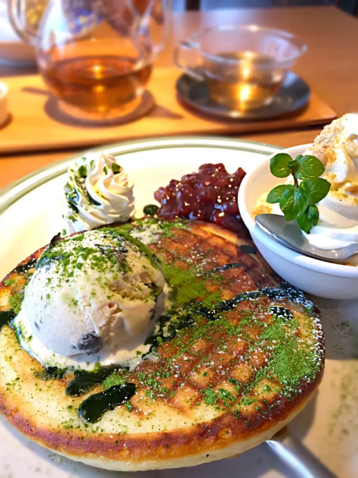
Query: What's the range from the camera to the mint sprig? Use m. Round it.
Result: About 0.31 meters.
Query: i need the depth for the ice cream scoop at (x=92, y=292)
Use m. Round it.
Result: About 0.29 meters from the camera.
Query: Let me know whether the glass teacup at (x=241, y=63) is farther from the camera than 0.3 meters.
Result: yes
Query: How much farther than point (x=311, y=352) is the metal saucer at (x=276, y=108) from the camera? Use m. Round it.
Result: About 0.20 meters further away.
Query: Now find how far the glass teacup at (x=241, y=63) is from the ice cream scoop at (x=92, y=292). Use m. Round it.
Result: About 0.30 meters.
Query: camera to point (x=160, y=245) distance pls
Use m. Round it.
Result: About 0.35 meters from the camera.
